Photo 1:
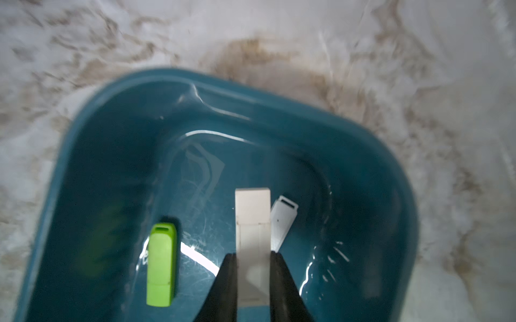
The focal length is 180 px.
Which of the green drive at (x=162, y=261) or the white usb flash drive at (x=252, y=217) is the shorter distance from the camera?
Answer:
the white usb flash drive
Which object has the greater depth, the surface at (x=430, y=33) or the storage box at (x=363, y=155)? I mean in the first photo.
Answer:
the surface at (x=430, y=33)
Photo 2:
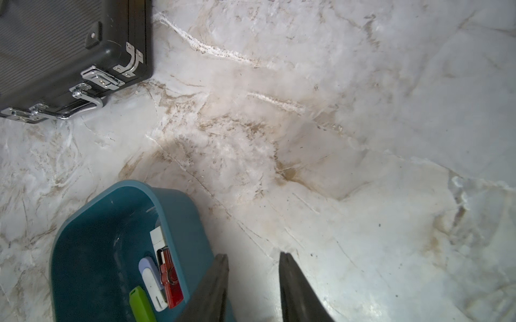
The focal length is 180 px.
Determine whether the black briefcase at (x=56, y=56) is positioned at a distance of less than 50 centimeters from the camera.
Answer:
yes
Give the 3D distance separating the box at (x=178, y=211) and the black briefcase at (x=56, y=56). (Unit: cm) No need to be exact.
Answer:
around 26 centimeters
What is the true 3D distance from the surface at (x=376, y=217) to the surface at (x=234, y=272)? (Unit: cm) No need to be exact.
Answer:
around 15 centimeters
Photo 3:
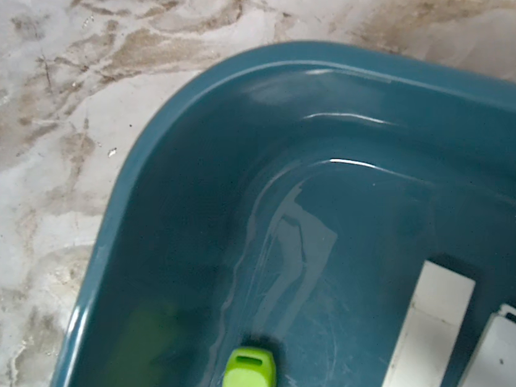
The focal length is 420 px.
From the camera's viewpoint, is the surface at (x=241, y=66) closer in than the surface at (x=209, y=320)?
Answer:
yes
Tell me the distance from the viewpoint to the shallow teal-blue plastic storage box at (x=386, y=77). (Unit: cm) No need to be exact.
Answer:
around 9 centimeters
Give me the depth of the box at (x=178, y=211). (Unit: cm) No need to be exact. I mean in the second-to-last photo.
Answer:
around 17 centimeters
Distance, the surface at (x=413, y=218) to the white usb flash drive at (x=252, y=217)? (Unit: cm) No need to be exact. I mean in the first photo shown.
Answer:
around 7 centimeters
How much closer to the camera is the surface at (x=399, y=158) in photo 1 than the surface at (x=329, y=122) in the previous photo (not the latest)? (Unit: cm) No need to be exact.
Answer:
3 centimeters
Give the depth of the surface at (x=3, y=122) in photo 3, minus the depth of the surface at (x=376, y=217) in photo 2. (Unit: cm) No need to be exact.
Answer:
6 centimeters
